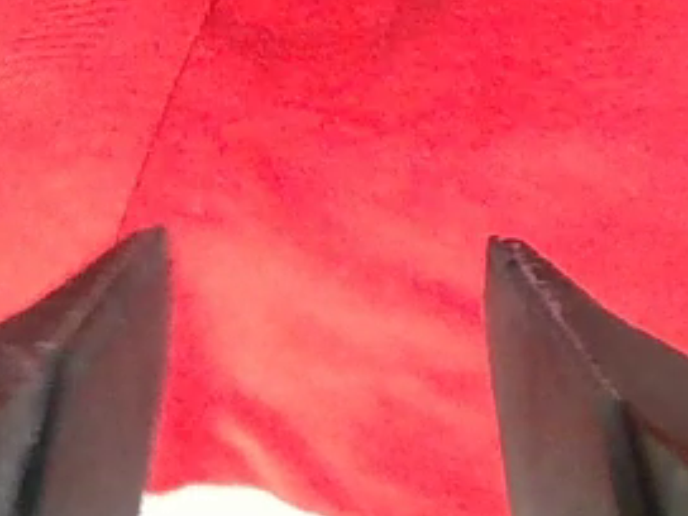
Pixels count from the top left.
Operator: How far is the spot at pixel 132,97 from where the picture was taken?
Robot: 16.2 centimeters
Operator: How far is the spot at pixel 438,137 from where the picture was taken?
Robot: 17.0 centimeters
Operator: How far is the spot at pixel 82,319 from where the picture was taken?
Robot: 10.6 centimeters
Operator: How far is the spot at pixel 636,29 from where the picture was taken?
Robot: 16.0 centimeters
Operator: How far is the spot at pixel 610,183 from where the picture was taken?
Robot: 17.8 centimeters
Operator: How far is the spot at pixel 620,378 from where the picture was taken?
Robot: 9.2 centimeters
